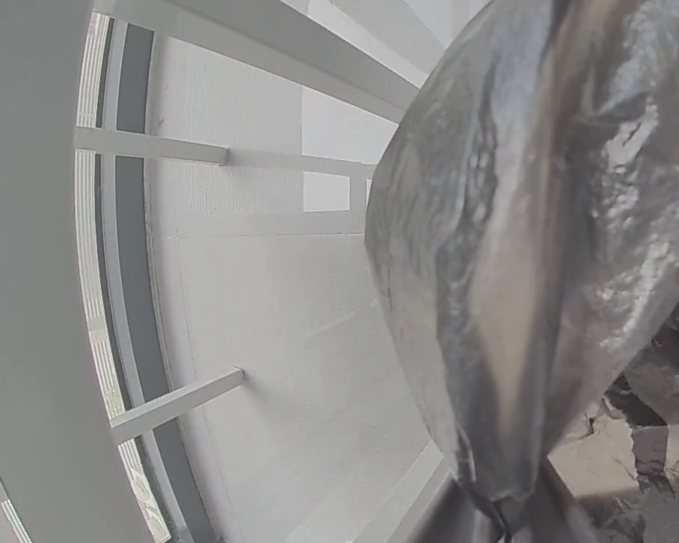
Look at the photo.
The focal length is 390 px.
how far away is the point at <234, 188> from the camera in this shot
Report lengths in mm. Return JSON.
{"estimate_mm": 594}
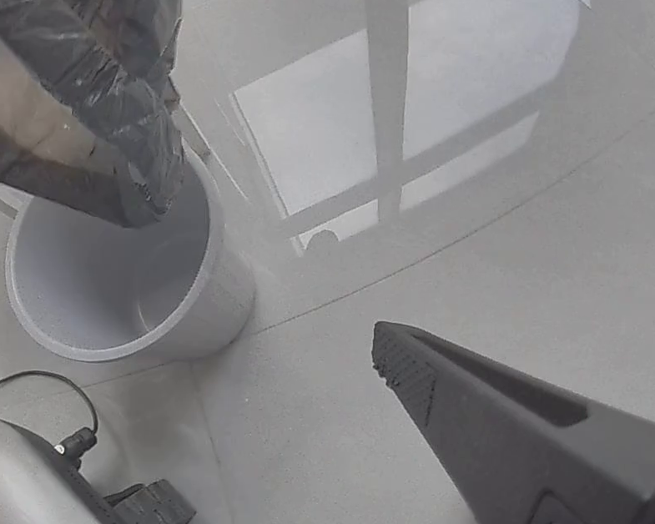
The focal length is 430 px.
how far away is the point at <513, 91> from the camera in this shot
Report lengths in mm. Return JSON.
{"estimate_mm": 621}
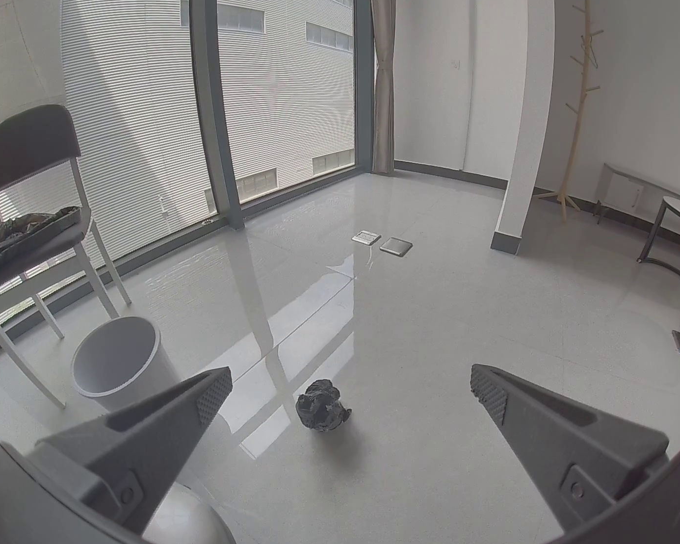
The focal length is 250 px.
how far away is the point at <476, 165> from the camera in this shot
Report lengths in mm. Return JSON.
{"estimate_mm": 2010}
